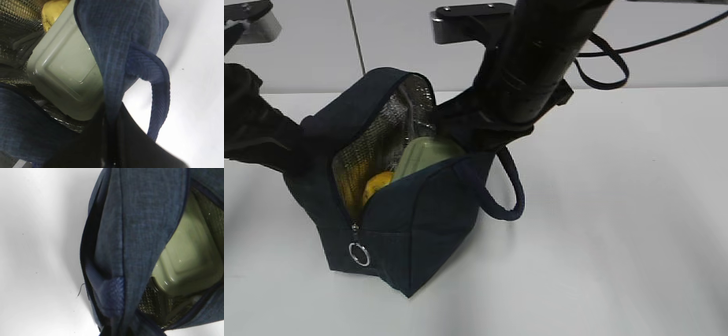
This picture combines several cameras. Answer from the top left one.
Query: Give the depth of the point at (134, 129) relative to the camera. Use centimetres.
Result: Estimated at 8.2 cm.
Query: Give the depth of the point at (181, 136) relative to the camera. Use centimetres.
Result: Estimated at 28.1 cm.
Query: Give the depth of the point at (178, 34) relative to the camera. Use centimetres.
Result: Estimated at 28.1 cm.
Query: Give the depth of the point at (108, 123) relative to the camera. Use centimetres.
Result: Estimated at 9.2 cm.
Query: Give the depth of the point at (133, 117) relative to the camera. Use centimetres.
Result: Estimated at 29.5 cm.
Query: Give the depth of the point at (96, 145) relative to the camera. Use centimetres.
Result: Estimated at 6.9 cm.
